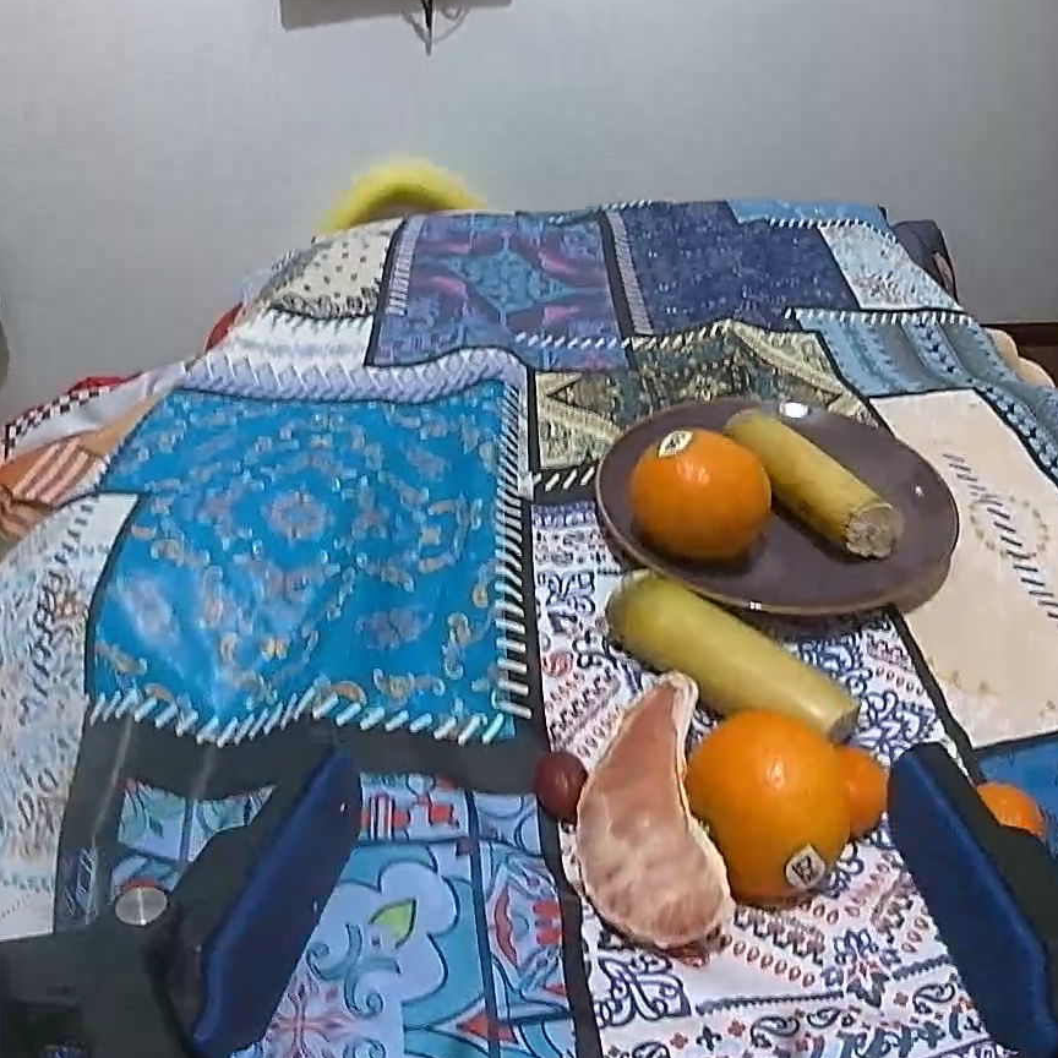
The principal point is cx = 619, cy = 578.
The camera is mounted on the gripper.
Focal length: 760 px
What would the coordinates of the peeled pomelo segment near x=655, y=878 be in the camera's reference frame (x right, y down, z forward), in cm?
[0.9, 10.2, 21.7]
